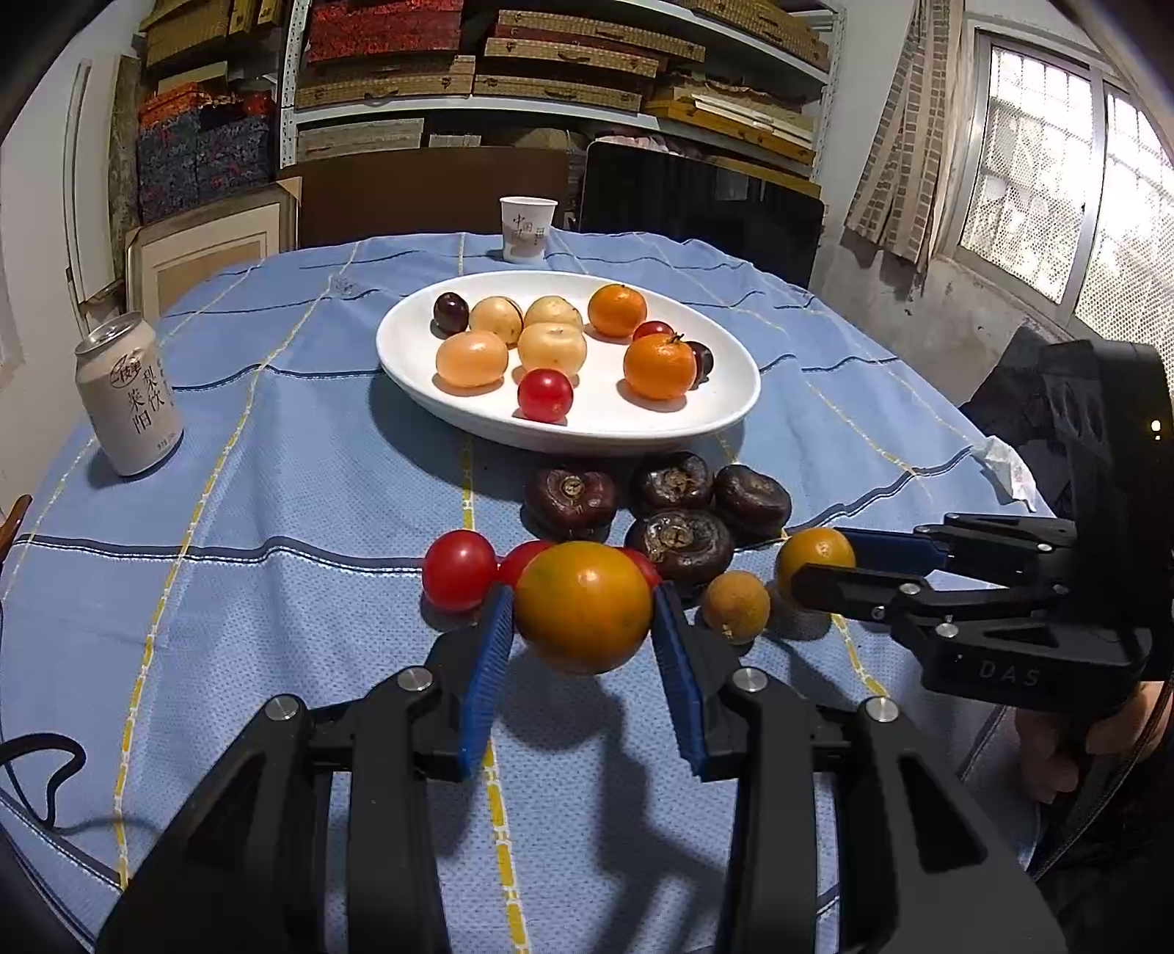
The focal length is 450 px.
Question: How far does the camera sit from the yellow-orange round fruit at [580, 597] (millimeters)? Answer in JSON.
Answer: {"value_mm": 106}

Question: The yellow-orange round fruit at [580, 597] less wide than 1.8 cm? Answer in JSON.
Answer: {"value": false}

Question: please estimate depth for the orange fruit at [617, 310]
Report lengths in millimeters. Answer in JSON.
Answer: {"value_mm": 331}

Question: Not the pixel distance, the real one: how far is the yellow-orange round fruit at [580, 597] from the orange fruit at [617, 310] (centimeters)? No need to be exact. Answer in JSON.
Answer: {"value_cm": 28}

